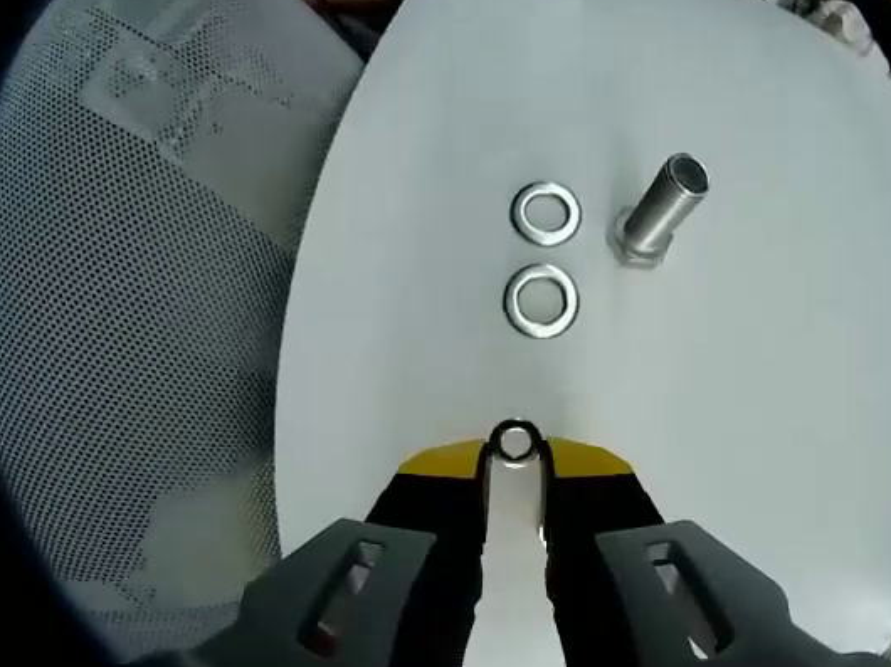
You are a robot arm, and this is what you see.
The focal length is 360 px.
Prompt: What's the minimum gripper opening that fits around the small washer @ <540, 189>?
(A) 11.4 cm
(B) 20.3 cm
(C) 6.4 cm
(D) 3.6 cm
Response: D

